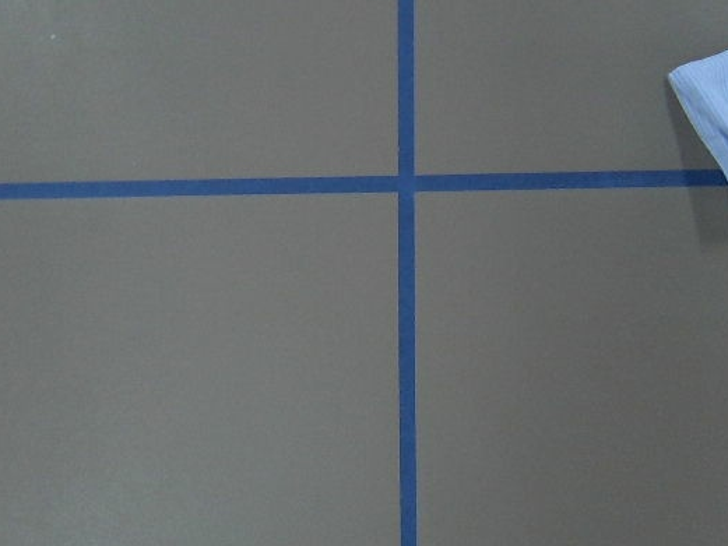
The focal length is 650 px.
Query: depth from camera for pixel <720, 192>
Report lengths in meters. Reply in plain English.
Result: From the viewpoint of this photo, pixel <720, 192> is 0.380m away.
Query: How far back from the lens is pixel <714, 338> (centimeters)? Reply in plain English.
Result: From the lens, pixel <714, 338> is about 38.1cm away.
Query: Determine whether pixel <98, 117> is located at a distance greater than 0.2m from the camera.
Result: yep
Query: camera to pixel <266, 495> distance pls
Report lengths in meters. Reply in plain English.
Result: The camera is separated from pixel <266, 495> by 0.398m.
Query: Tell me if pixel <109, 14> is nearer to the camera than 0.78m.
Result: yep
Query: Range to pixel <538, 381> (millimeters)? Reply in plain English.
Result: The depth of pixel <538, 381> is 388mm.
